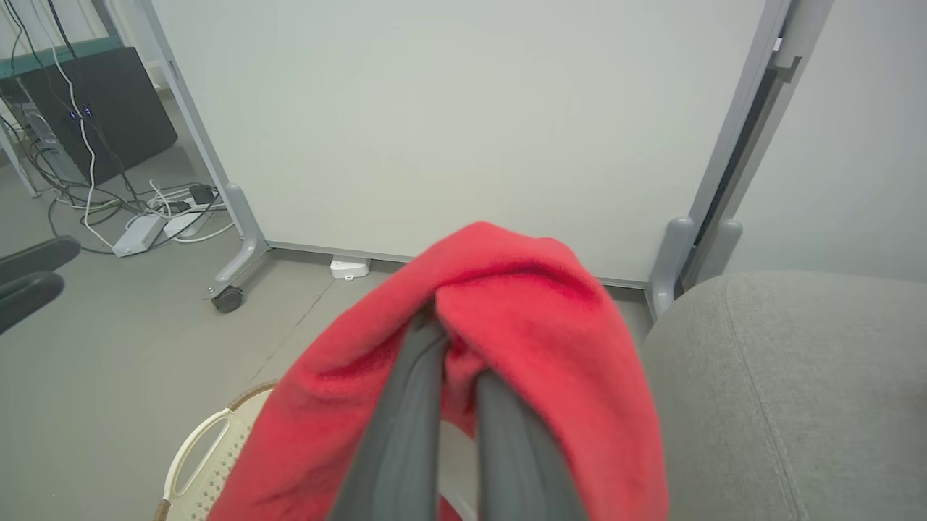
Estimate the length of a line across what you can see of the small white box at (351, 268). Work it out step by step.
True size ≈ 9.8 cm
Edge pixels: (330, 266), (369, 270)
Apparent size = √((369 − 330)² + (270 − 266)²) = 39 px
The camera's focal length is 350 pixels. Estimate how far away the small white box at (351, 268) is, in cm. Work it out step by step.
Distance = focal length × true size ÷ apparent size = 350 × 9.8 ÷ 39 = 87.9 cm
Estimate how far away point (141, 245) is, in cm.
103.5
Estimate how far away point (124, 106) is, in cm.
146.0
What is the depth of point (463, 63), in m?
0.548
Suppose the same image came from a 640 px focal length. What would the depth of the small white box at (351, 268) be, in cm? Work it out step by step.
Distance = focal length × true size ÷ apparent size = 640 × 9.8 ÷ 39 = 160.8 cm
